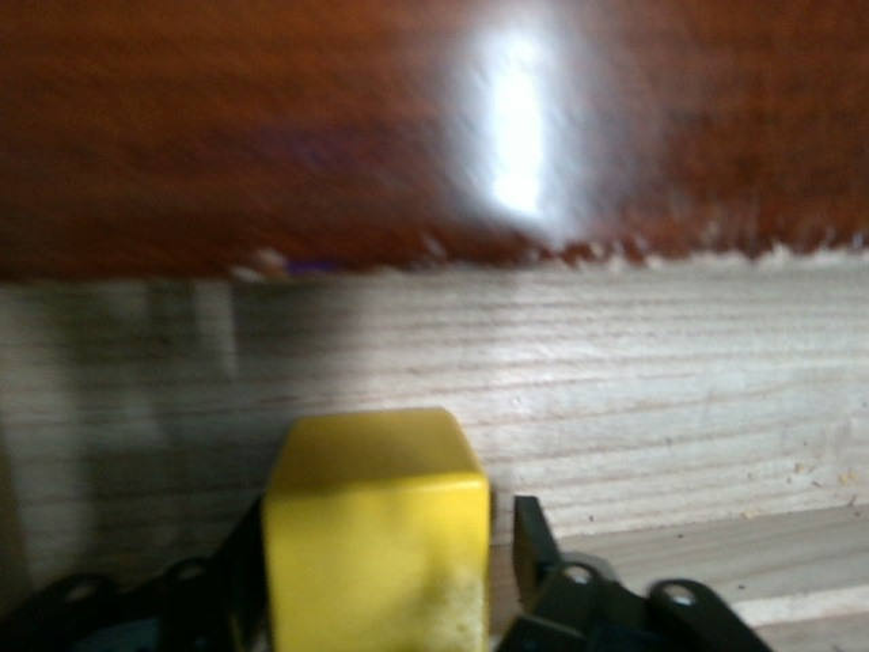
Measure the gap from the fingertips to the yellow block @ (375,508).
About 51 millimetres
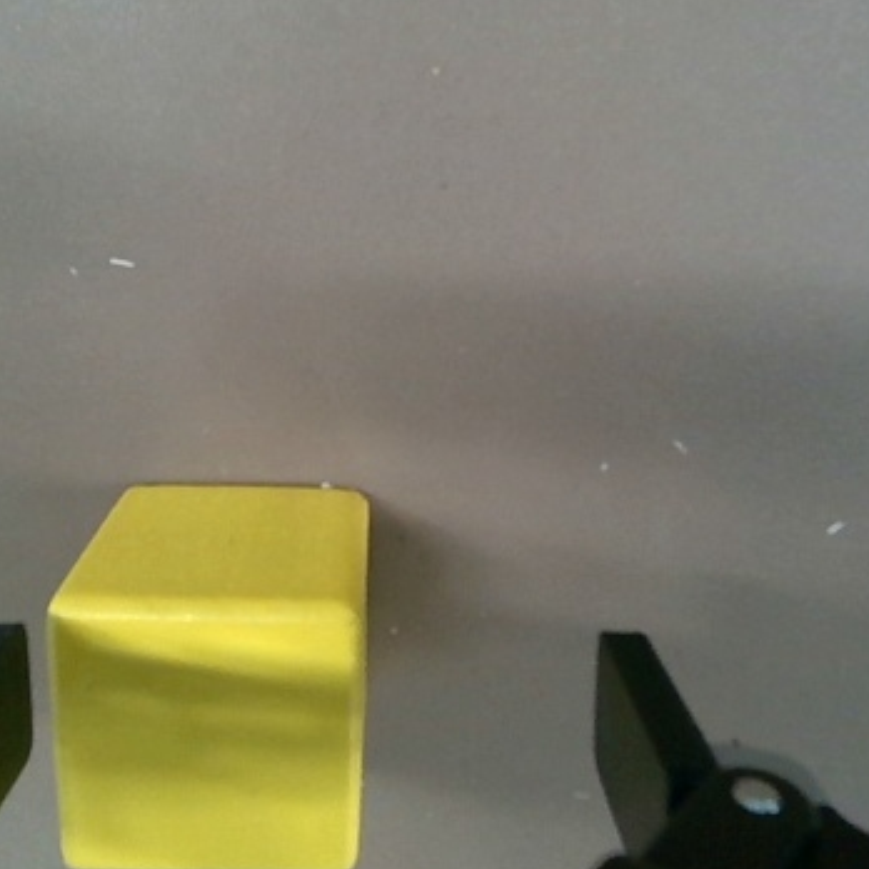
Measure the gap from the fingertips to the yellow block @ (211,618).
About 24 millimetres
